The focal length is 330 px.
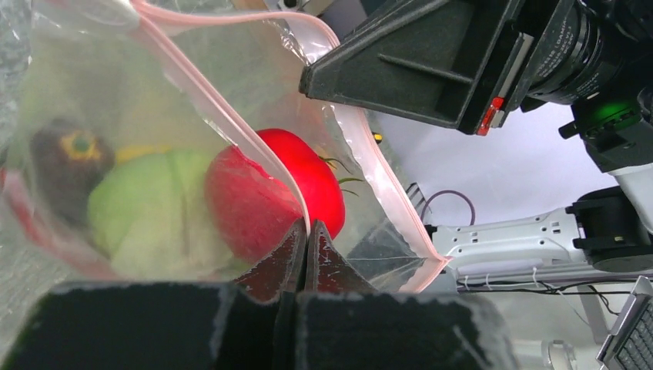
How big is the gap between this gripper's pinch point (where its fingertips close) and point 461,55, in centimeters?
10.8

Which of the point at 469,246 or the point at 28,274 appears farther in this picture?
the point at 469,246

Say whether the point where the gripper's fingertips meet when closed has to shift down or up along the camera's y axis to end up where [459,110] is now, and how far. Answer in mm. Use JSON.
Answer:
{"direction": "up", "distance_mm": 55}

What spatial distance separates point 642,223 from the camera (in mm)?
379

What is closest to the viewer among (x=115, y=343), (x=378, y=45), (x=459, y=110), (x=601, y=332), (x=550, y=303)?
(x=115, y=343)

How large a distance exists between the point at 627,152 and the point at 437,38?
18.2 centimetres

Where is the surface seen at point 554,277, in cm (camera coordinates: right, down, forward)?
(50.7, 19.9, 72.9)

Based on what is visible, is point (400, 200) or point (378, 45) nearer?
point (378, 45)

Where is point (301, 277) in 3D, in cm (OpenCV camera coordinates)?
(-0.7, 2.4, 9.0)

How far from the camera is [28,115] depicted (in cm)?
34.2

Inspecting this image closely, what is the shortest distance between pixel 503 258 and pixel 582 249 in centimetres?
9.7

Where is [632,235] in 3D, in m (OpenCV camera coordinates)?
(0.361, 0.057, 0.386)

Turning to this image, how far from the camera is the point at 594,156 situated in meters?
0.249

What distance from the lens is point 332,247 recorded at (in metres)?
0.106

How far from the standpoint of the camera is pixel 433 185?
840mm

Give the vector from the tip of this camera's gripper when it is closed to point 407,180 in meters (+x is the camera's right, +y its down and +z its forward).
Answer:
(0.217, -0.034, 0.704)

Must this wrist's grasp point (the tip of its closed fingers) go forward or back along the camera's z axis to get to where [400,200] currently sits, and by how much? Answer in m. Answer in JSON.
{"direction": "forward", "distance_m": 0.045}

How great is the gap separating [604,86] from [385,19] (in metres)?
0.170

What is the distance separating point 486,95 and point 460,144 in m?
0.642

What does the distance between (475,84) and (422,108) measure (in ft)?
0.087

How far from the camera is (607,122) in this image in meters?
0.220

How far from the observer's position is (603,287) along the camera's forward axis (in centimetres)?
69.6

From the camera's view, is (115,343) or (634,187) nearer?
(115,343)

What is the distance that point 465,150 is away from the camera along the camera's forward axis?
754mm

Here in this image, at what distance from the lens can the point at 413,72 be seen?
6.15 inches

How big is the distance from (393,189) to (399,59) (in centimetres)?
7.3

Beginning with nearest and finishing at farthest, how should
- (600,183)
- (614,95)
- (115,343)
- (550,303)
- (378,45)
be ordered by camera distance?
(115,343) → (378,45) → (614,95) → (600,183) → (550,303)
